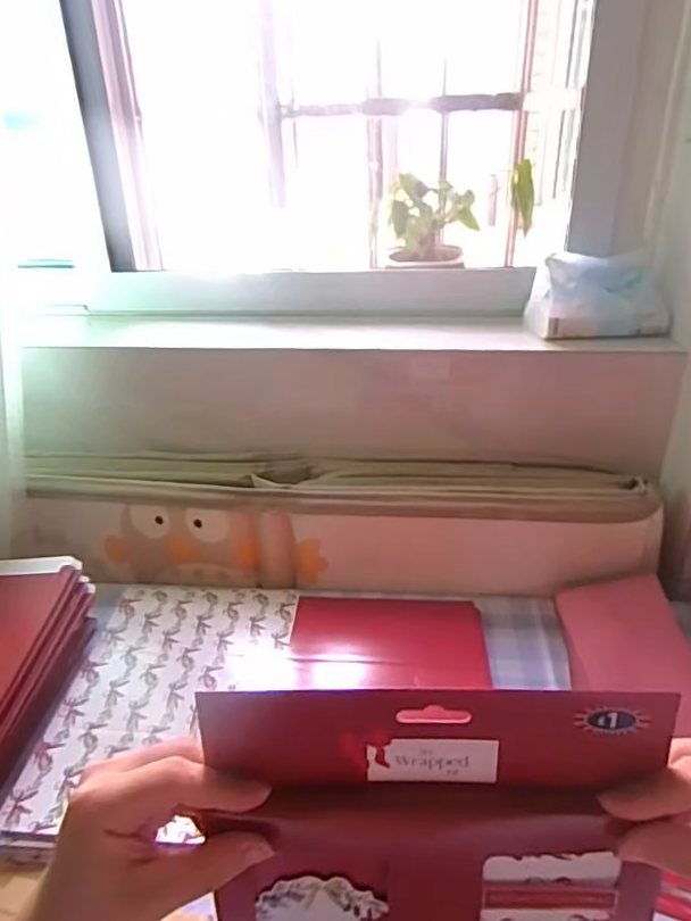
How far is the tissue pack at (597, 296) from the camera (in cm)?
70.0
